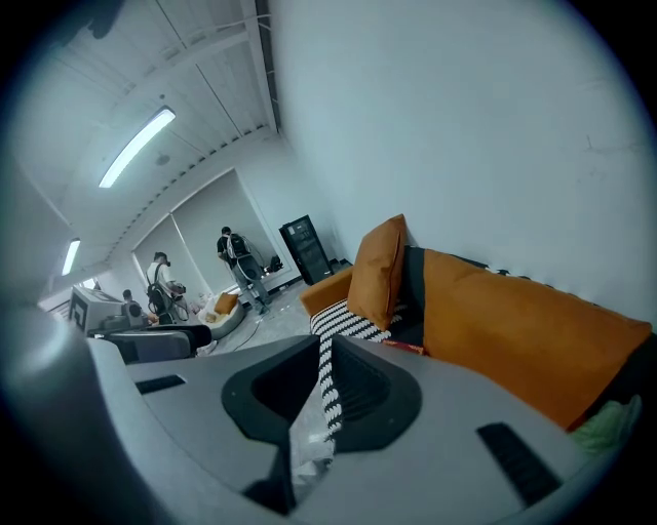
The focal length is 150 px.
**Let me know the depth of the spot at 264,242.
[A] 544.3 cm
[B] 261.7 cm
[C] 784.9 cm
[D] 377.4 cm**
B

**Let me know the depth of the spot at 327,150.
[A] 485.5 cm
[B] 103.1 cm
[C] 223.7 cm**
B

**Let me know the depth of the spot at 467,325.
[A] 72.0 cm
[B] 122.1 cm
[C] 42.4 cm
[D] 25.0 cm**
D

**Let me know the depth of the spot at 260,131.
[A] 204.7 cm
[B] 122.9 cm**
A

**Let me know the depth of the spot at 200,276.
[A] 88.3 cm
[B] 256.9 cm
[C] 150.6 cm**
B

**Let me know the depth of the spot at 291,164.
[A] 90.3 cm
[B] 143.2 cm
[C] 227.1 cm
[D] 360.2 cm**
C

